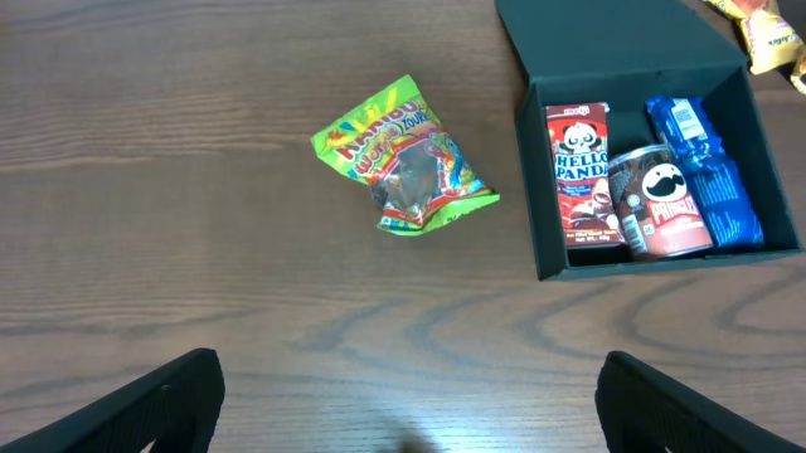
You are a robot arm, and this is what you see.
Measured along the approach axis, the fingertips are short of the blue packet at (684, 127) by 33.1 centimeters.
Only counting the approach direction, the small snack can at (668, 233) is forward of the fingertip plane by 24.4 centimeters.
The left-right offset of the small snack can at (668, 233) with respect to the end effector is 22.8 centimeters right.
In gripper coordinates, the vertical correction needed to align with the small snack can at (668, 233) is 8.8 centimeters down.
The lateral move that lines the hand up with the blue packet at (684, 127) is 27.4 centimeters right.
